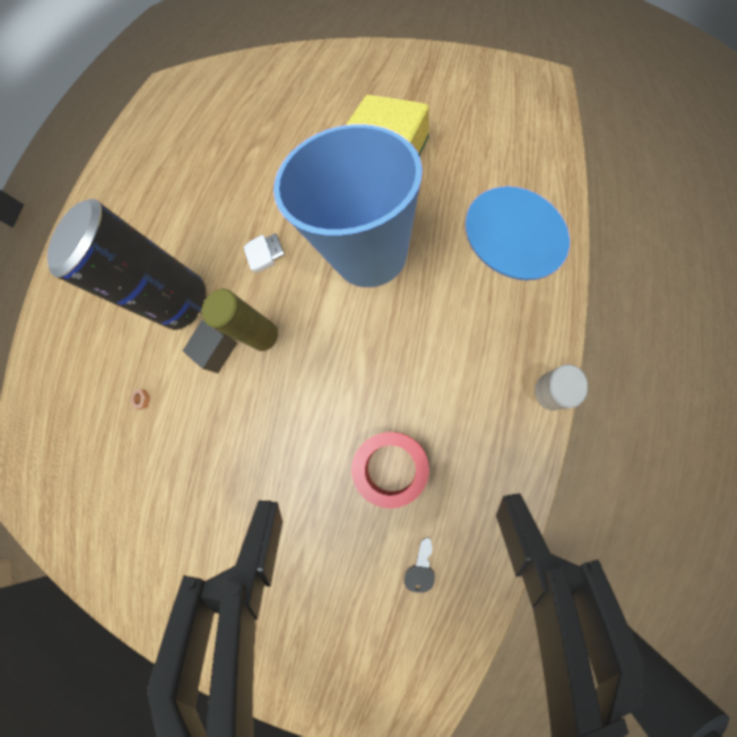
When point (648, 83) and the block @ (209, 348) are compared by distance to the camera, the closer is the block @ (209, 348).
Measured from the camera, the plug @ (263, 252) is 26.5cm away.
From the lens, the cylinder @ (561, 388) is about 19.5cm away.
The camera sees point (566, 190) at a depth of 24.9cm.
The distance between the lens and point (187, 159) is 31.6cm.
